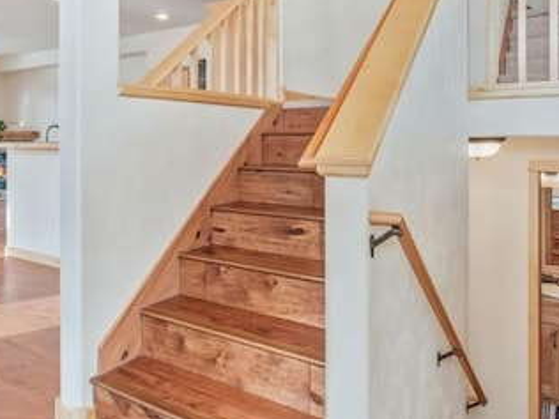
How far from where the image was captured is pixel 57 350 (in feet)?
9.46

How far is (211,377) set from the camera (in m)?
2.24

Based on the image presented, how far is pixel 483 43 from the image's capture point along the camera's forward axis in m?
3.42

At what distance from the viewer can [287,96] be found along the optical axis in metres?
3.57

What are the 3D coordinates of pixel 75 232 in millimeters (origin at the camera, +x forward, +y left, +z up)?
(2074, 855, -93)

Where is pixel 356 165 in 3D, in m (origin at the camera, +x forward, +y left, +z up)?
(1.43, -0.21, 0.13)

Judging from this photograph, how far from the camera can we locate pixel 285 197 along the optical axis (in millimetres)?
2931

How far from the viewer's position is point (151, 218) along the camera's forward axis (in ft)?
8.00

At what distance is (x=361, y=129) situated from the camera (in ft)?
4.91

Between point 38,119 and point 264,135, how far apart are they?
8.09 metres

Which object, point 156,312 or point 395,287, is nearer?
point 395,287

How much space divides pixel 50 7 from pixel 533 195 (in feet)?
19.0

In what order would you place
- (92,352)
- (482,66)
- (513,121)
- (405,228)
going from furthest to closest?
(482,66) > (513,121) > (92,352) > (405,228)

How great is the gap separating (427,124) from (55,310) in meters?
2.78

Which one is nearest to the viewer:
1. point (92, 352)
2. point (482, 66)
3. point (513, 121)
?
point (92, 352)

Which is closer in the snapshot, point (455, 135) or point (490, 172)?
point (455, 135)

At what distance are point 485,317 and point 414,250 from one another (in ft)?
8.40

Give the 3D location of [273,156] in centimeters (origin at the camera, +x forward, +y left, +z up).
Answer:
(320, 5, 34)

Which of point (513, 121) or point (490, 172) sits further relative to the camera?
point (490, 172)

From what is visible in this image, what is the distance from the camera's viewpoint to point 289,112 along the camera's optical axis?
341 cm

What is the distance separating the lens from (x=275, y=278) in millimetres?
2358

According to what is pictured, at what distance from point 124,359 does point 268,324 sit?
66cm

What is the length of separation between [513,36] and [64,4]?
13.3 feet
